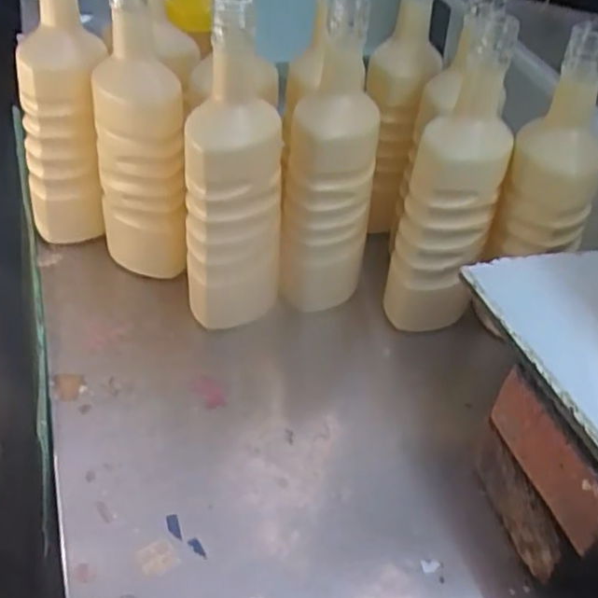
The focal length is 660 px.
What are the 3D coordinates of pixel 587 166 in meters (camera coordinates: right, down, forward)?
(0.212, -0.097, 0.495)

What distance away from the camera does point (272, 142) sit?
49.8 centimetres

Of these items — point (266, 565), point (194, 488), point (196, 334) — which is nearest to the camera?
point (266, 565)

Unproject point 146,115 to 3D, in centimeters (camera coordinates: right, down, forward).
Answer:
(-12.0, -14.4, 54.2)

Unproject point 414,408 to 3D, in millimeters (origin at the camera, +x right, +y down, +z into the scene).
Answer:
(94, 89, 529)

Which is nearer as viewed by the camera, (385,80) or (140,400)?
(140,400)

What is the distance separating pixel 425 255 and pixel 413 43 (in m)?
0.204

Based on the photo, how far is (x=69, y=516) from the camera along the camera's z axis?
42.4 cm

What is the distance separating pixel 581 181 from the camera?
500 mm

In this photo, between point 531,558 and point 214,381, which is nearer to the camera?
point 531,558

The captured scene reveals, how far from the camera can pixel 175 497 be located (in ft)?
1.445

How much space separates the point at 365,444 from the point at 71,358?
0.805 feet

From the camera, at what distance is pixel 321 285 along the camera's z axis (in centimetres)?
58.8

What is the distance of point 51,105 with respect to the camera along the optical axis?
0.570 metres

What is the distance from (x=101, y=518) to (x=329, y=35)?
0.374 meters

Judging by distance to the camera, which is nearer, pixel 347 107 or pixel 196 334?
pixel 347 107

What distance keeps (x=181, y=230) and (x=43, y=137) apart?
0.447 feet

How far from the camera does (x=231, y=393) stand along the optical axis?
0.525m

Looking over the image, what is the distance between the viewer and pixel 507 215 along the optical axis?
551 mm

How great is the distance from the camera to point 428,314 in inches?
23.32

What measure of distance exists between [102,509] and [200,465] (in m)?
0.072

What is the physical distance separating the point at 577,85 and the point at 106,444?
424 millimetres

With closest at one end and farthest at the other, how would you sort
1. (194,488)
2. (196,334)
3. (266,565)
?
(266,565) < (194,488) < (196,334)
